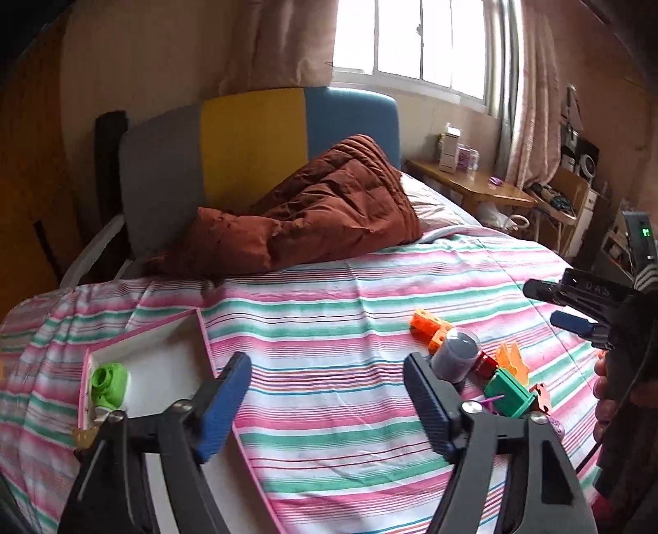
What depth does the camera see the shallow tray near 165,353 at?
around 26.0 centimeters

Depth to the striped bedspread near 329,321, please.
around 32.4 centimeters

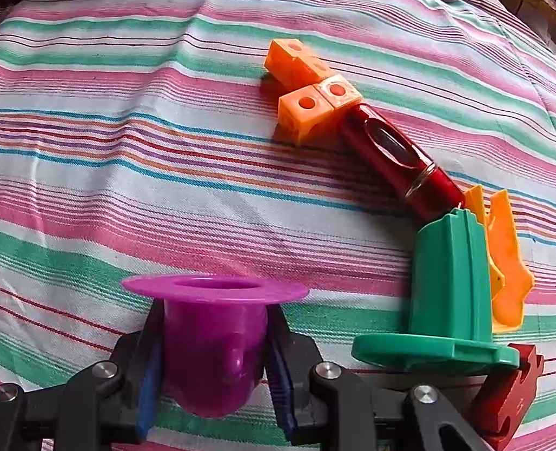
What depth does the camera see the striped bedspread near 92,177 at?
around 13.6 centimeters

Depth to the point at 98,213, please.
around 12.6 centimeters

